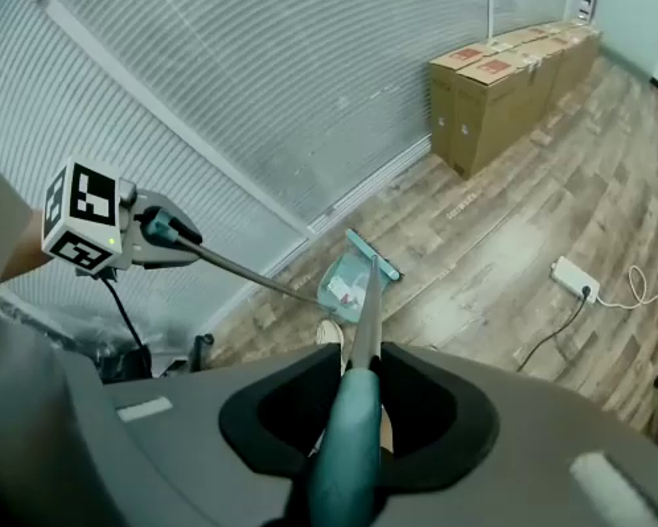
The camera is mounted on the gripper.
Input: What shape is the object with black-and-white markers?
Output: It is a cube.
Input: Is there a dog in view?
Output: No, there isn't.
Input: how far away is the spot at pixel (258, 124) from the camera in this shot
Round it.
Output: Roughly 48 cm.
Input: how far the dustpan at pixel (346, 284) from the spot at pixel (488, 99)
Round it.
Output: It's about 83 cm.
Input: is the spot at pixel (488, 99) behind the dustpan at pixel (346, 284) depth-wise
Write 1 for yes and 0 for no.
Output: 0
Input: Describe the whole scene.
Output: A gripper in the foreground holds a teal-handled tool over a wood-look floor, while another gripper with a marker cube on the left holds a long-handled teal dustpan. Cardboard boxes stand against a ribbed, translucent wall at the back. A white power strip with cables lies on the floor at the right.
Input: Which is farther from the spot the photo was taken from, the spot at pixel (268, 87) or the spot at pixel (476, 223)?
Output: Looks like the spot at pixel (476, 223).
